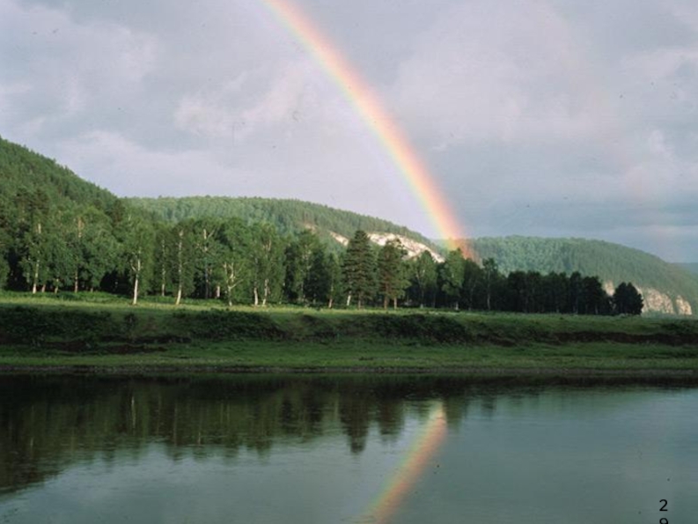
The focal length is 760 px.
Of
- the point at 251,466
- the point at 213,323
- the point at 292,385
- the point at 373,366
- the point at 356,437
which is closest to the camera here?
the point at 251,466

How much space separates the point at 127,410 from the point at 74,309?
40.2 meters

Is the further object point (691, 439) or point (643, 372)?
point (643, 372)

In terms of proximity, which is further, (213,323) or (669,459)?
(213,323)

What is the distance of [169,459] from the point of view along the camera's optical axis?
2984 centimetres

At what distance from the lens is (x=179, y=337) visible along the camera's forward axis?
2916 inches

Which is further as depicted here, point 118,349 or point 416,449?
point 118,349

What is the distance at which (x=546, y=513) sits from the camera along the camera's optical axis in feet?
76.7

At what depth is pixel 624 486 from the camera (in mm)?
27123

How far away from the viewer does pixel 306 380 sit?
191 feet

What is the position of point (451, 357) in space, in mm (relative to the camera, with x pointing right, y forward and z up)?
(10085, 73936, -9405)

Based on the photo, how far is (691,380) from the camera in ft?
218

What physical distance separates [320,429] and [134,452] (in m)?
9.79

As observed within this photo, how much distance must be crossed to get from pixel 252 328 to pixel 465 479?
53.8 m

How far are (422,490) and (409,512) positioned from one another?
2930 millimetres

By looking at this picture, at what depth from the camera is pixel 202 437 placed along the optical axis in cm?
3454

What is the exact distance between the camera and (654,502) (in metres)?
24.9

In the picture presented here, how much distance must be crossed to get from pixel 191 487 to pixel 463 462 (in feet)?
36.8

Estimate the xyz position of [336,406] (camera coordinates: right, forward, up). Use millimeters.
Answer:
(-732, 44848, -8580)

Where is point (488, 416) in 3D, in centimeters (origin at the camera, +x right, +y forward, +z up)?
(793, 4303, -878)

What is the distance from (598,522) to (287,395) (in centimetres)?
2901

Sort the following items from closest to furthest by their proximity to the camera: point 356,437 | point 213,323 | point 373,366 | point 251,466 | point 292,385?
point 251,466 < point 356,437 < point 292,385 < point 373,366 < point 213,323

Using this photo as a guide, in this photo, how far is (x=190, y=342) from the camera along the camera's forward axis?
242ft
